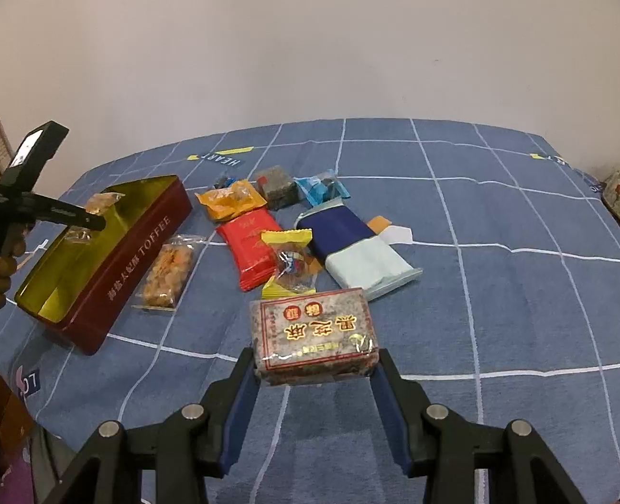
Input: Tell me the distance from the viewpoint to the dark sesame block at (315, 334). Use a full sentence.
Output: The distance between the lens and the dark sesame block at (315, 334) is 4.3 in.
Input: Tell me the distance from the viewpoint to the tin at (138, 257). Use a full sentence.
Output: The distance between the lens and the tin at (138, 257) is 10.9 in.
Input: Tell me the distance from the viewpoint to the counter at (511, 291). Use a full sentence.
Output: The distance between the lens and the counter at (511, 291) is 7.9 in.
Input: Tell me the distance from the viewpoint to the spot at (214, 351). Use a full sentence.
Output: The distance between the lens and the spot at (214, 351) is 8.0 in.
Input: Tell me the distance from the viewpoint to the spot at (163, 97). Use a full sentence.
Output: The distance between the lens and the spot at (163, 97) is 21.6 in.
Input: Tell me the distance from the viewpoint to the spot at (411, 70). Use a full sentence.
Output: The distance between the lens and the spot at (411, 70) is 17.4 in.
